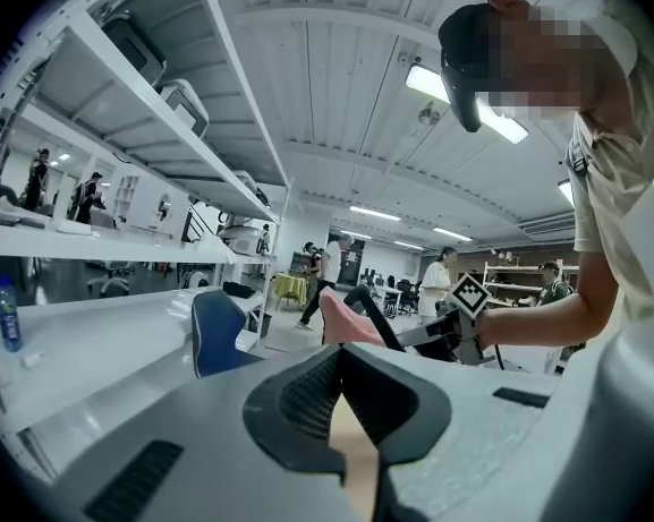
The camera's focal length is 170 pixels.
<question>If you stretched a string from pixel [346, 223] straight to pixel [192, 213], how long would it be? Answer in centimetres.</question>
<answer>The real-world distance between pixel [346, 223] and pixel [192, 213] is approximately 402.0 centimetres.</answer>
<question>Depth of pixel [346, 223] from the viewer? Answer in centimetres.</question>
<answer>In camera coordinates, pixel [346, 223] has a depth of 510.1 centimetres.</answer>
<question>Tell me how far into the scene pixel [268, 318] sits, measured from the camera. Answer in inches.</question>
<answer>The camera is separated from pixel [268, 318] by 82.1 inches.</answer>
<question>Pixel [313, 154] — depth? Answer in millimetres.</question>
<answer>Pixel [313, 154] has a depth from the camera of 2413 millimetres.</answer>
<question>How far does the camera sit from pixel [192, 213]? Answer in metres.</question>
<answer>Along the camera's viewing axis, pixel [192, 213] is 3.072 metres out.</answer>
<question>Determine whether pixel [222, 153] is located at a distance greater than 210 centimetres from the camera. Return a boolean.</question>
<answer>False</answer>
